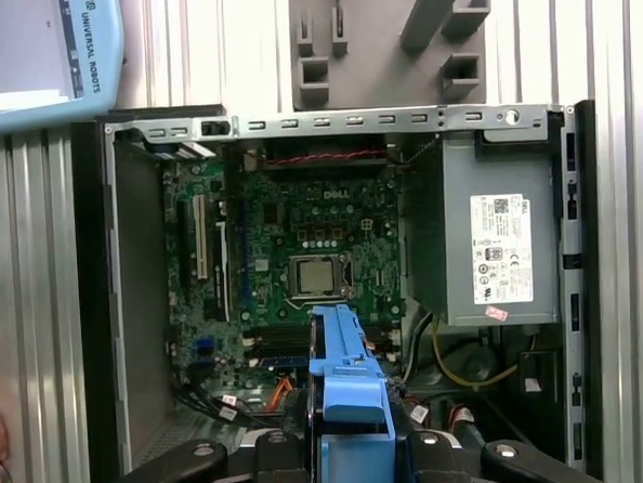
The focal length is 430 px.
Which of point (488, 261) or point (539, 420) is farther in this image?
point (539, 420)

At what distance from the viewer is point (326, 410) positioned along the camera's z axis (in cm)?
12.4

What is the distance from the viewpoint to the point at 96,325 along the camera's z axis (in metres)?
0.293

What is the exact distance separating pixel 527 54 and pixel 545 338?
1.003 feet

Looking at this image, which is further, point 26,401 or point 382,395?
point 26,401

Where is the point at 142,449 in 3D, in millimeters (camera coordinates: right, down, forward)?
(-146, 170, 345)

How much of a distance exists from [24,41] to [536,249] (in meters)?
0.516

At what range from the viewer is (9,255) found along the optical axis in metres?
0.465

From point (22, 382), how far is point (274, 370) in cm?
28.8

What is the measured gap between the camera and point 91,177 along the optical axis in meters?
0.290

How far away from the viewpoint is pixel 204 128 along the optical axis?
0.946 feet

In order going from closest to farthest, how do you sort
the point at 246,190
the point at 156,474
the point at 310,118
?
the point at 156,474 → the point at 310,118 → the point at 246,190

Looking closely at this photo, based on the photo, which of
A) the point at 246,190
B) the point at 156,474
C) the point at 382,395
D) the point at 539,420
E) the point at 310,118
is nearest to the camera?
the point at 156,474

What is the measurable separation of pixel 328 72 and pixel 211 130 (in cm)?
20.8

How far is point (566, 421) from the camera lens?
0.991 feet

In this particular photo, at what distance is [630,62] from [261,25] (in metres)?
0.398

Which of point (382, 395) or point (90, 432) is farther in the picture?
point (90, 432)

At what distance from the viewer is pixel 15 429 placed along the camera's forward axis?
0.472 m

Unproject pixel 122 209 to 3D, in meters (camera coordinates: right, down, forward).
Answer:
(-0.145, -0.023, 0.310)

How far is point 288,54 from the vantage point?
455 millimetres

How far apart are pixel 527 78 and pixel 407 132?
25.1 centimetres

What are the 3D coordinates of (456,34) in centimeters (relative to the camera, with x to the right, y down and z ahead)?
(14.3, -21.9, 45.0)

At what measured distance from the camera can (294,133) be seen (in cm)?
28.8
